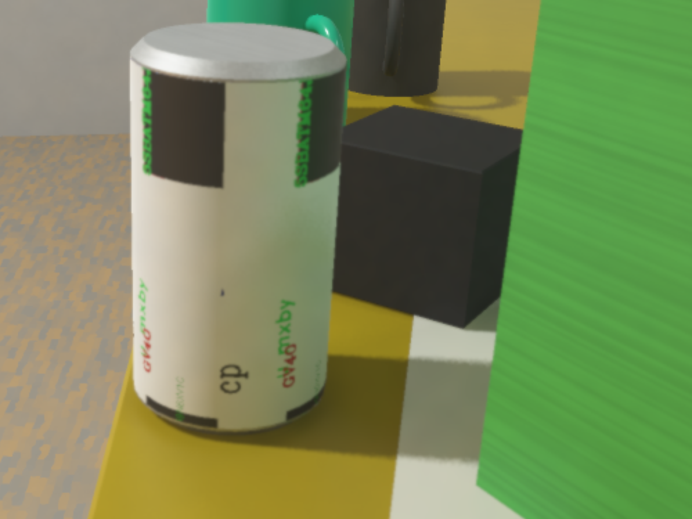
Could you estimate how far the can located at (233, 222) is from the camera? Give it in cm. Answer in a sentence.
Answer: Measured from the camera, the can located at (233, 222) is 32.3cm away.
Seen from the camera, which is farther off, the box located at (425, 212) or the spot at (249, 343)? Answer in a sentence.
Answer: Ranking the box located at (425, 212) and the spot at (249, 343) by depth, the farther comes out as the box located at (425, 212).
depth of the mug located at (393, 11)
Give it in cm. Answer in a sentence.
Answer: The z-distance from the camera to the mug located at (393, 11) is 72.7cm.
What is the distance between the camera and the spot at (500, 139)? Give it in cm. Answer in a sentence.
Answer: From the look of it, the spot at (500, 139) is 45.6cm from the camera.
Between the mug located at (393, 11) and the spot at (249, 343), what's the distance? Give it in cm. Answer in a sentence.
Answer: Between the mug located at (393, 11) and the spot at (249, 343), the distance is 43.5cm.
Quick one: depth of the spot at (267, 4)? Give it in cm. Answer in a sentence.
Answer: The spot at (267, 4) sits 62.5cm from the camera.
